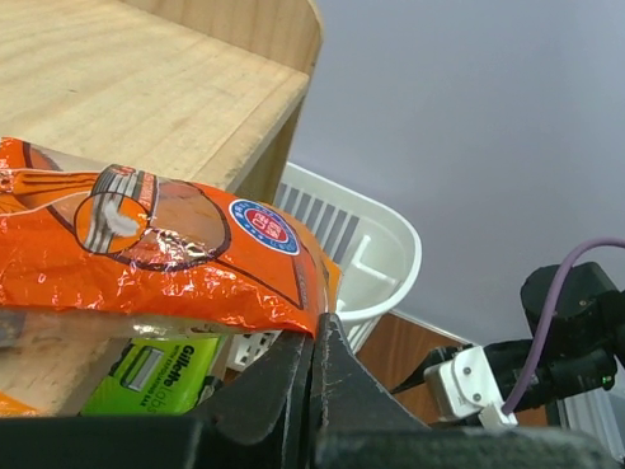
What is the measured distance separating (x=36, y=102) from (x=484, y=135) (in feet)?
2.07

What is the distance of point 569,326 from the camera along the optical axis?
1.213 ft

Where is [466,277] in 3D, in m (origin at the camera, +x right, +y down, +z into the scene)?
(0.268, 0.075, 0.842)

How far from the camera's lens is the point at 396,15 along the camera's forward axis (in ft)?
2.20

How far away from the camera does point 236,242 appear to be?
0.427 ft

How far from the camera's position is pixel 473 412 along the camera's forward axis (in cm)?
35.6

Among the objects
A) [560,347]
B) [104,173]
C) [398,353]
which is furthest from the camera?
[398,353]

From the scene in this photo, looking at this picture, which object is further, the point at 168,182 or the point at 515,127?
the point at 515,127

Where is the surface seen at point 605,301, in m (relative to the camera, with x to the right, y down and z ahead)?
(0.226, 0.052, 0.366)

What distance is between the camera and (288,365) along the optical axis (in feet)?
0.32

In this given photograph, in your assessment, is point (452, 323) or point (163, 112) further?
point (452, 323)

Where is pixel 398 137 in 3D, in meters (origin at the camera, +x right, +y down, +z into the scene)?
(0.132, -0.148, 0.756)

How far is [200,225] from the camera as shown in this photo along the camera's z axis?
0.13 metres

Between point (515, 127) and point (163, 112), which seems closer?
point (163, 112)

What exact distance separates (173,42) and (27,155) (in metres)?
0.22

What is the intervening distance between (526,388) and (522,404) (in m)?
0.05

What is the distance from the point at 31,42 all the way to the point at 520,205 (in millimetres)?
683

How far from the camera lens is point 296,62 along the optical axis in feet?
1.16

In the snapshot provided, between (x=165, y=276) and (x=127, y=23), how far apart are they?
0.872 feet

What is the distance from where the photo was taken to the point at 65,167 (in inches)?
5.19

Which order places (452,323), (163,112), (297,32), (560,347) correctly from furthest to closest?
(452,323), (560,347), (297,32), (163,112)

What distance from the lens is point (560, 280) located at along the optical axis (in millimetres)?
371

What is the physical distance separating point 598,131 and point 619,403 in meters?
0.48
